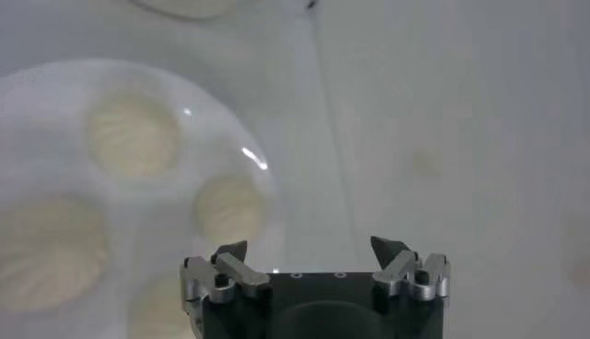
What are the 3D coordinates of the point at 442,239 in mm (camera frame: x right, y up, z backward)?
(226, -99, -470)

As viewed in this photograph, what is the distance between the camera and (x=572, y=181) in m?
0.379

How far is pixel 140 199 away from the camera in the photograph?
0.971 feet

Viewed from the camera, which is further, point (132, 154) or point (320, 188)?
point (320, 188)

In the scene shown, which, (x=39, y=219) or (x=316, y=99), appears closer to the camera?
(x=39, y=219)

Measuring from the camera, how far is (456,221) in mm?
457

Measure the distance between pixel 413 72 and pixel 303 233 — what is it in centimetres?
31.6

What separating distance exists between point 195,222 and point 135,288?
89mm

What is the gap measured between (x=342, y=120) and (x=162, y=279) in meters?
0.402

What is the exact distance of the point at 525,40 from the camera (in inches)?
15.87

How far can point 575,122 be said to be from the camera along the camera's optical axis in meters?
0.375

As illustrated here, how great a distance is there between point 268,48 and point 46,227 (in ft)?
1.420

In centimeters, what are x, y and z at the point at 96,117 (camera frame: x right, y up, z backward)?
(-18.5, 5.3, -27.7)

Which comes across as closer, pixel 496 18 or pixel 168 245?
pixel 168 245

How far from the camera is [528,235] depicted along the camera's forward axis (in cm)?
40.5

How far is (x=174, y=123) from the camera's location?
33.6cm

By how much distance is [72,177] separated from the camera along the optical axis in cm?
25.5

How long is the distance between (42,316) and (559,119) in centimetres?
57.3

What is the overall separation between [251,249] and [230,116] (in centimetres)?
18.5

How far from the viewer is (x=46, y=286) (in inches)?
8.88

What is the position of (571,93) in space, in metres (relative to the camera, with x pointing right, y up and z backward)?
(0.343, 0.102, -0.377)

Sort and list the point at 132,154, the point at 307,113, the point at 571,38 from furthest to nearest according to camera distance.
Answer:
the point at 307,113 → the point at 571,38 → the point at 132,154

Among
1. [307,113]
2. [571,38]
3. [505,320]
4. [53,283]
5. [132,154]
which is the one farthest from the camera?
[307,113]
